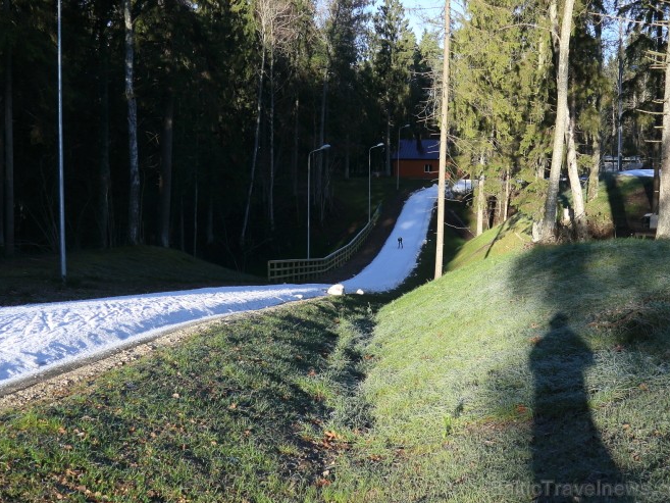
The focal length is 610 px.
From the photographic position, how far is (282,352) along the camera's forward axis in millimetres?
10221

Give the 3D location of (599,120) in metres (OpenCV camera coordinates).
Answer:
(11.47, -5.66, 26.53)

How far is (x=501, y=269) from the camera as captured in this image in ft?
44.4

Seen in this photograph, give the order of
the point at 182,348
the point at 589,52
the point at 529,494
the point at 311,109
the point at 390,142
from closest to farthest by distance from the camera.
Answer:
the point at 529,494, the point at 182,348, the point at 589,52, the point at 311,109, the point at 390,142

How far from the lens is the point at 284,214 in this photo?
53.1m

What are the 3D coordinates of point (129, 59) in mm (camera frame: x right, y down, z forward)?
(-8933, -8316, 26740)

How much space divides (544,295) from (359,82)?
175ft

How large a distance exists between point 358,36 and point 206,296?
41100 mm

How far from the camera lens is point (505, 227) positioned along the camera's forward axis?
3278 centimetres

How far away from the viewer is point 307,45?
155 feet

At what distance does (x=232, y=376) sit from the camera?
8312mm

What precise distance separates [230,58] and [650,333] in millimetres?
37917

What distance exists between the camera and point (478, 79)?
1205 inches

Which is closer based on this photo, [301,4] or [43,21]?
[43,21]

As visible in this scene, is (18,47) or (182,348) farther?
(18,47)

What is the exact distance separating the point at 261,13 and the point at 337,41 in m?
10.2

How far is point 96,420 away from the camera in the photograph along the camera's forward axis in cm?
607

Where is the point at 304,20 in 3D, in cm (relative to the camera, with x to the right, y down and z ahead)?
(-224, -1690, 4506)

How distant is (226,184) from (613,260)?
115ft

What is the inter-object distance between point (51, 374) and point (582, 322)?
22.2ft

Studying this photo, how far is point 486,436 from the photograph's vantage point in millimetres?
5809

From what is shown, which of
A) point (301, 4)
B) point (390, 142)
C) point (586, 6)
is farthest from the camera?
point (390, 142)

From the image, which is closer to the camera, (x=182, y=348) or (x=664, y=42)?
(x=182, y=348)
